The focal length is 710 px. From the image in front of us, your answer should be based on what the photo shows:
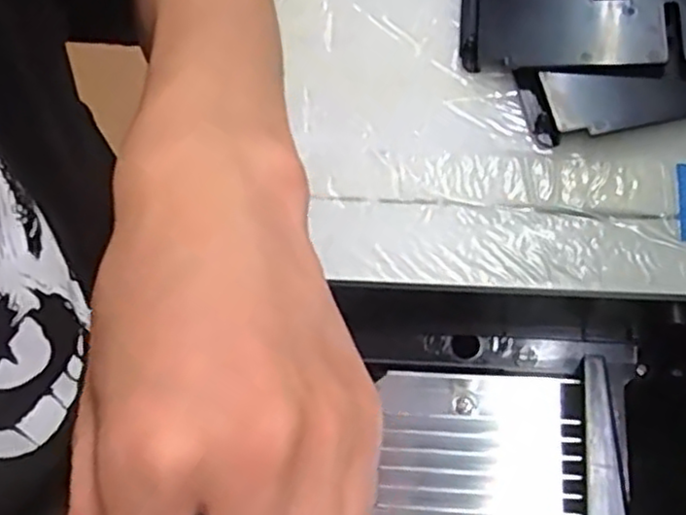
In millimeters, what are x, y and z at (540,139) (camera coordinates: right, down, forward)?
(118, -70, 406)

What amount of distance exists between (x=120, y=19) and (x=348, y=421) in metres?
0.231

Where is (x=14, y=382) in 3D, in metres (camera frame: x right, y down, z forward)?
(-0.121, 0.047, 0.286)

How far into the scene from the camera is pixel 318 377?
175 millimetres

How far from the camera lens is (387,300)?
0.251 m

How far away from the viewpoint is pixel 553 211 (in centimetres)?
38.7

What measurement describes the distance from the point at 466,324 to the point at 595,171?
0.182 m

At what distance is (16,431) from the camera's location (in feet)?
0.975

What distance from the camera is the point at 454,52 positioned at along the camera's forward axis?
1.446 ft

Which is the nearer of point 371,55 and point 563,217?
point 563,217

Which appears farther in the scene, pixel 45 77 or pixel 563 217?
pixel 563 217

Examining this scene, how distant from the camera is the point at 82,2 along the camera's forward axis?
31.0 centimetres

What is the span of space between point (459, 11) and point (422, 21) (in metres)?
0.027

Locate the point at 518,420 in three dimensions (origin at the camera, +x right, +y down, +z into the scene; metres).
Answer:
(0.099, 0.091, 0.382)

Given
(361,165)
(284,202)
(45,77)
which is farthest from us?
(361,165)

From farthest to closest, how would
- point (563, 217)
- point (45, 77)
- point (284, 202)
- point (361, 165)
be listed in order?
point (361, 165)
point (563, 217)
point (45, 77)
point (284, 202)

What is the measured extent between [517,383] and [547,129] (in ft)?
0.488

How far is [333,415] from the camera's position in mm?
172

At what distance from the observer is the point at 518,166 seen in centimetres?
40.4

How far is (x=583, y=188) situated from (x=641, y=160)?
39 millimetres

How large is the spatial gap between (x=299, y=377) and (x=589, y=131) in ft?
0.958

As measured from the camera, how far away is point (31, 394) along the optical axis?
292 mm

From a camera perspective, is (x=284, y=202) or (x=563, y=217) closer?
(x=284, y=202)
